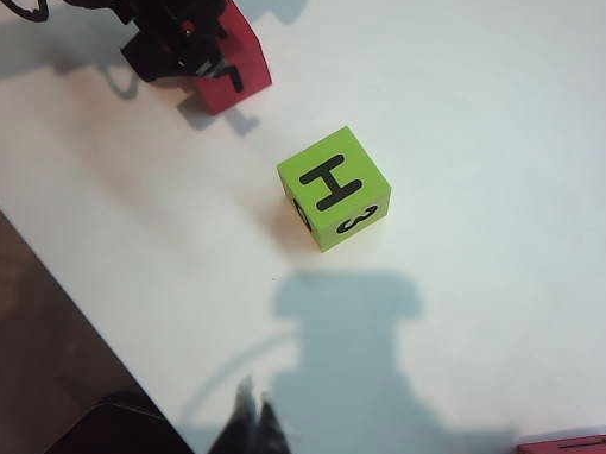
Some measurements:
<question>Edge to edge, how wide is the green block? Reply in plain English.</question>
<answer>The green block is approximately 0.053 meters in width.</answer>
